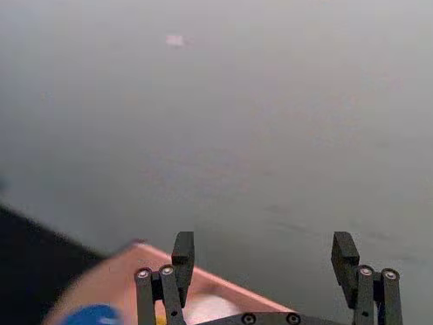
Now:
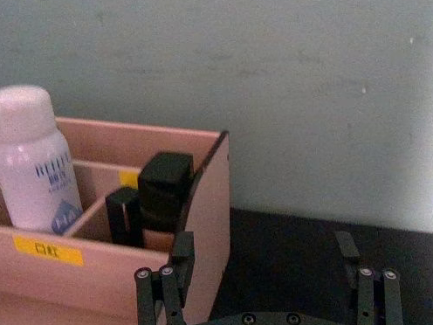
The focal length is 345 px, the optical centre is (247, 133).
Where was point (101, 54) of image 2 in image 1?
[263, 205]
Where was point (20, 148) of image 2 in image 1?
out of view
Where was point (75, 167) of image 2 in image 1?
out of view
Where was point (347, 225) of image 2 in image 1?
out of view
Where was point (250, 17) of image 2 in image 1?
[429, 211]
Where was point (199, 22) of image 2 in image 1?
[369, 202]
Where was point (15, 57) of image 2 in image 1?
[186, 188]
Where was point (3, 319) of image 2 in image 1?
out of view
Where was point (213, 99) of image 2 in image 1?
hidden
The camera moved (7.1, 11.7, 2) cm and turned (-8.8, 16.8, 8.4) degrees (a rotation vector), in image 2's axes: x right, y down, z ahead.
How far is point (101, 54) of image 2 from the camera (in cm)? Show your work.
Same point in image 1: (263, 205)
Lens distortion: small
Without the rotation = (263, 205) rotated by (8.8, -16.8, -8.4) degrees = (168, 156)
Parallax in y = 156 − 54 = 102 px
Pixels from centre = 156 − 133 = 23 px
Depth = (focal length × move down − pixels from centre × move ahead) ÷ parallax = (345 × 11.7 − 23 × 2) ÷ 102 = (4036.5 − 46) ÷ 102 = 3990.5 ÷ 102 = 39.1 cm
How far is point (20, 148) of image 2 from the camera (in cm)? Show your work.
Same point in image 1: out of view, so can't triangulate
Depth by eye ≈ 20.8 cm
